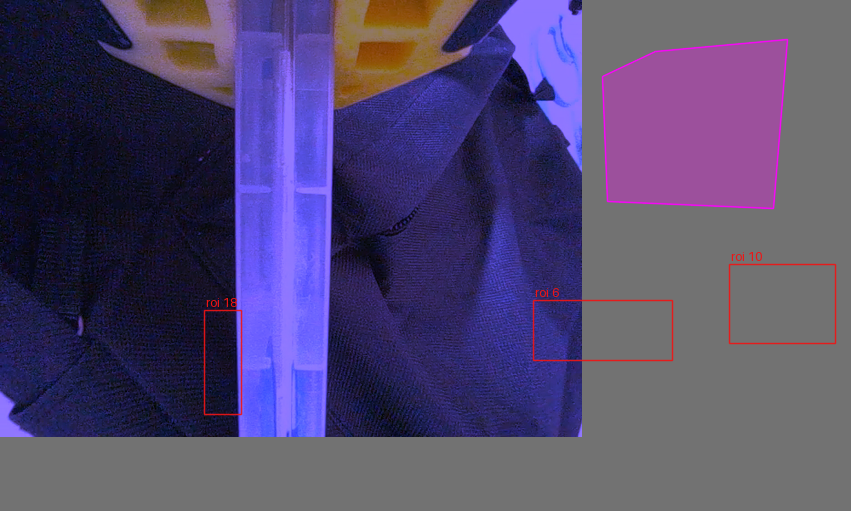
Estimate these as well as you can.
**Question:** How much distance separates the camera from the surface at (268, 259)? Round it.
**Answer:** Approx. 7 cm

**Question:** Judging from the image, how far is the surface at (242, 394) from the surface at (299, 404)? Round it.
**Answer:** Approx. 1 cm

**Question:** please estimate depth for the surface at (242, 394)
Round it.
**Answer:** Approx. 7 cm

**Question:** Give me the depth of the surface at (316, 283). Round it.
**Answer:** Approx. 7 cm

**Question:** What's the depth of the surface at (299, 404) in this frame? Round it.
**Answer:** Approx. 7 cm

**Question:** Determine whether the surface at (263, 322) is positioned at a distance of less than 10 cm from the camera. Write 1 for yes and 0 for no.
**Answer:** 1

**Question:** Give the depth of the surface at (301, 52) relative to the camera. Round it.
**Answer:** Approx. 6 cm

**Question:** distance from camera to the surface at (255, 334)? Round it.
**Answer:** Approx. 7 cm

